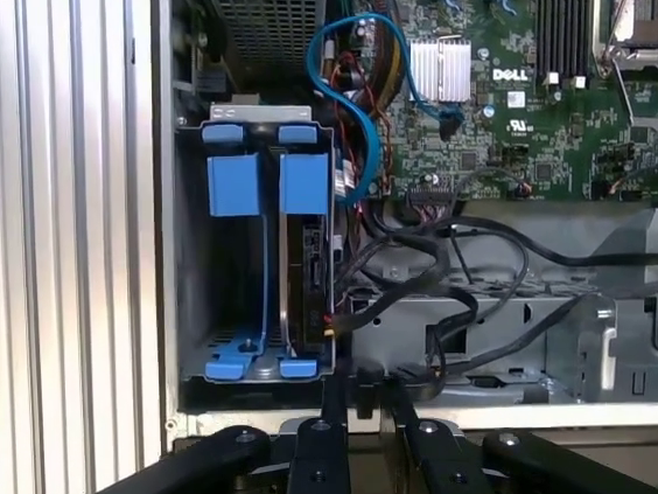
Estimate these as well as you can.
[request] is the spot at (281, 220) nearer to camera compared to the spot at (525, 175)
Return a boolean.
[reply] True
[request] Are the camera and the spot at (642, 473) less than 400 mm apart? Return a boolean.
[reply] True
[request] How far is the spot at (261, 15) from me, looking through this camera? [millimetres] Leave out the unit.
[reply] 225
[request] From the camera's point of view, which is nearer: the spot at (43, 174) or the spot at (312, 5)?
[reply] spot at (312, 5)
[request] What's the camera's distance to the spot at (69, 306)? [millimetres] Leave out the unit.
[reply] 349
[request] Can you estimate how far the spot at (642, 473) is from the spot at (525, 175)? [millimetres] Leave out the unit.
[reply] 211
